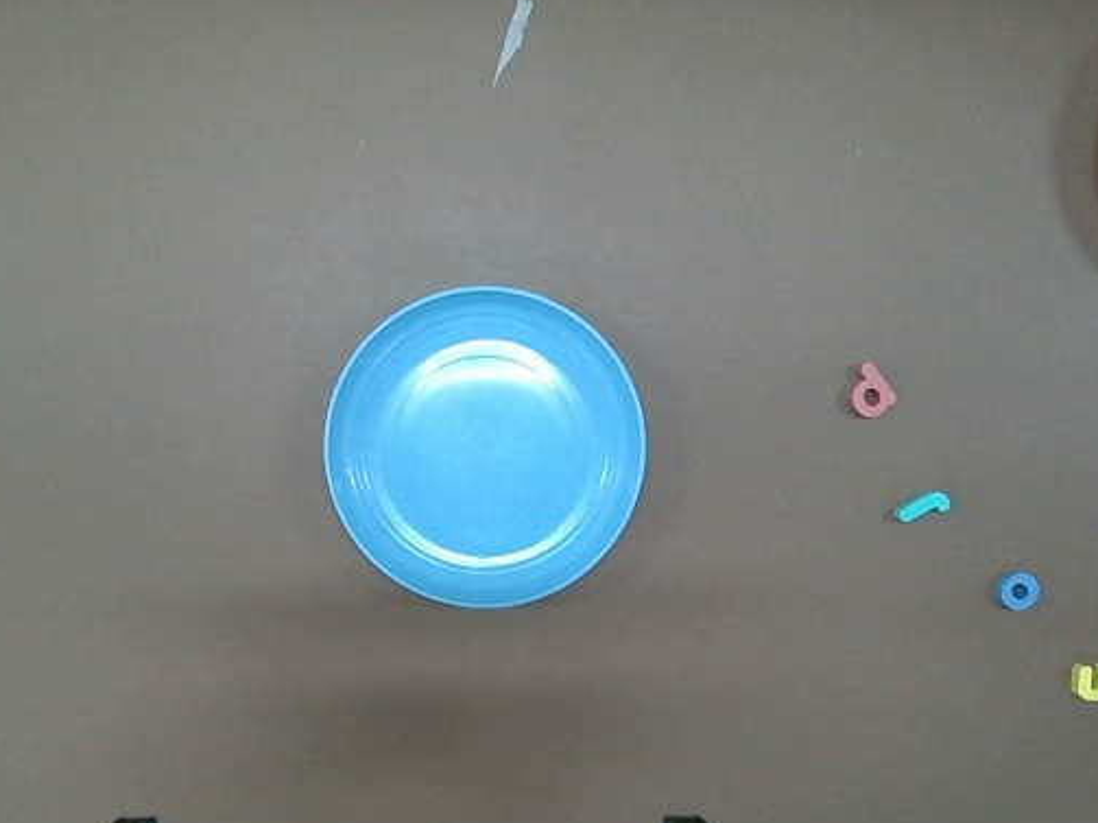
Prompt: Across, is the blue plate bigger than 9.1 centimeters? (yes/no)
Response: Yes.

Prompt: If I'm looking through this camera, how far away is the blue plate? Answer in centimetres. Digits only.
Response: 53.8

